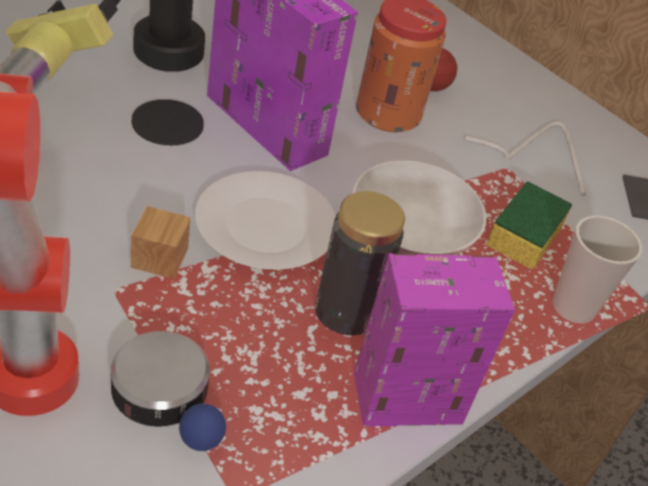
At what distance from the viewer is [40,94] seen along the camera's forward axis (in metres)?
1.106

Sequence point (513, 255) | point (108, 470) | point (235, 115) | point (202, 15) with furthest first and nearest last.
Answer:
point (202, 15)
point (235, 115)
point (513, 255)
point (108, 470)

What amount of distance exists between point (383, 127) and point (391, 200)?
0.323 metres

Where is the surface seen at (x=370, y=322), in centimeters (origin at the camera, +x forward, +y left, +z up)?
(81.9, -4.2, -7.1)

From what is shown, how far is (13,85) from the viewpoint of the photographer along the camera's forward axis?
3.097 ft

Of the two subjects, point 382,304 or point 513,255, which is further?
point 513,255

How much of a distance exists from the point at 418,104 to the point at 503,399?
414 mm

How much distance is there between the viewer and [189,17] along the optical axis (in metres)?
1.160

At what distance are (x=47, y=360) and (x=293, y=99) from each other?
40.5 cm

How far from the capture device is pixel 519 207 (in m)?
1.033

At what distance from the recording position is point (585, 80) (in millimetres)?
1295

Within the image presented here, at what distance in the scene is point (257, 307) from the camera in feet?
3.019

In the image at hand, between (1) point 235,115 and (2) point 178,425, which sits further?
(1) point 235,115

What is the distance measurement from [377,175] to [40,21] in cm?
41.7

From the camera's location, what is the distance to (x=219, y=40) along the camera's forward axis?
108.8 cm

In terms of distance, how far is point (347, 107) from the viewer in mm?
1188

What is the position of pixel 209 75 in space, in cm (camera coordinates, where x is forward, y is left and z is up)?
(113.3, 14.0, 20.5)
